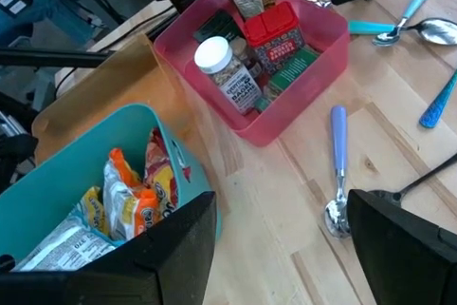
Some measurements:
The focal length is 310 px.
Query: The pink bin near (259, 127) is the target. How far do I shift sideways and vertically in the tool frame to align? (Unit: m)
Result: 0.010 metres left, then 0.042 metres down.
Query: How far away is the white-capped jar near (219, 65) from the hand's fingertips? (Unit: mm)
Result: 274 millimetres.
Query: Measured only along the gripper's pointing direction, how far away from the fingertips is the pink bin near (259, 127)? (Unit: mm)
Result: 253 millimetres.
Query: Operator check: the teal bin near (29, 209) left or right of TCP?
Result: Left.
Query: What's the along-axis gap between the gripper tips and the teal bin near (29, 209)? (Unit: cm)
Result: 25.9 centimetres.
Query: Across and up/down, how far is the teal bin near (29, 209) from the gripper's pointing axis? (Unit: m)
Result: 0.315 metres left, then 0.155 metres down.
